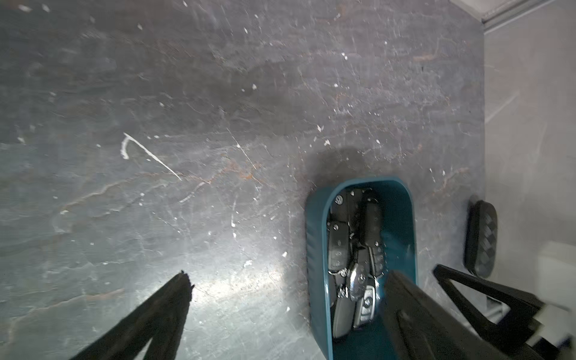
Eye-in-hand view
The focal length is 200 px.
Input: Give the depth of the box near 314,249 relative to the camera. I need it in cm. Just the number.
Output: 25.9
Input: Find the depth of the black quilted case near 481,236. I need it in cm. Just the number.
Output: 45.1
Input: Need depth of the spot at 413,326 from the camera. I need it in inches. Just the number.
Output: 3.2
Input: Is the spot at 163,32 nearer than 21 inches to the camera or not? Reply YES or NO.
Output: YES
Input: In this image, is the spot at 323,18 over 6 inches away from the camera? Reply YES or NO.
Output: YES
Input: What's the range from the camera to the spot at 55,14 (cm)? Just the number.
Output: 19.0
